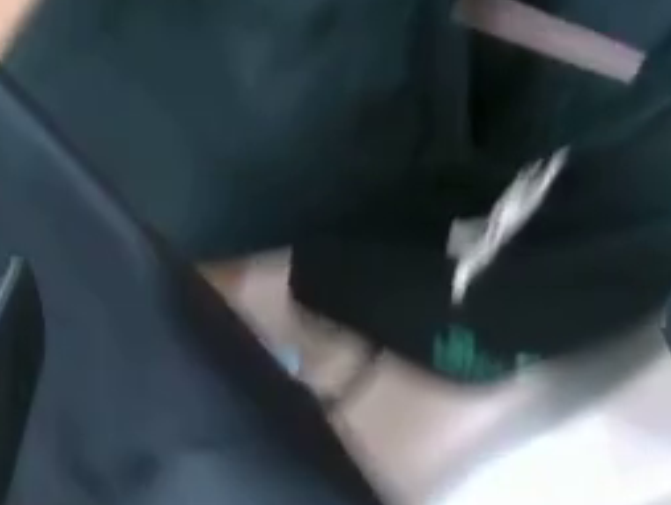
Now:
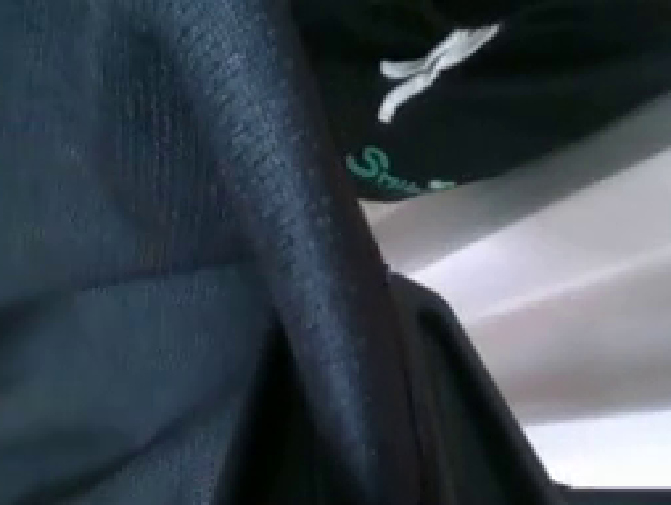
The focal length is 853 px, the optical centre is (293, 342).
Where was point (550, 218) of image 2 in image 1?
[629, 398]
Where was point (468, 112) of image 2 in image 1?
[528, 280]
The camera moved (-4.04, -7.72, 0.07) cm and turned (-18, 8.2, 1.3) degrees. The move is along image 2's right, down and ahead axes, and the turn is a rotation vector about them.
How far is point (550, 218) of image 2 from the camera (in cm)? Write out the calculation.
In image 1: (629, 398)
Lens distortion: small
Without the rotation = (629, 398) rotated by (18, -8.2, -1.3) degrees = (500, 122)
Disparity in y = 122 − 218 = -96 px
Pixels from centre = 122 − 342 = -220 px
Depth = (focal length × move down − pixels from centre × move ahead) ÷ disparity = (853 × (-7.72) − (-220) × 0.07) ÷ (-96) = (-6585.16 − (-15.4)) ÷ (-96) = -6569.76 ÷ (-96) = 68.4 cm
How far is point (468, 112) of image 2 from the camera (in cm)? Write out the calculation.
In image 1: (528, 280)
Lens distortion: small
Without the rotation = (528, 280) rotated by (18, -8.2, -1.3) degrees = (408, -4)
Disparity in y = -4 − 112 = -116 px
Pixels from centre = -4 − 342 = -346 px
Depth = (focal length × move down − pixels from centre × move ahead) ÷ disparity = (853 × (-7.72) − (-346) × 0.07) ÷ (-116) = (-6585.16 − (-24.22)) ÷ (-116) = -6560.94 ÷ (-116) = 56.6 cm
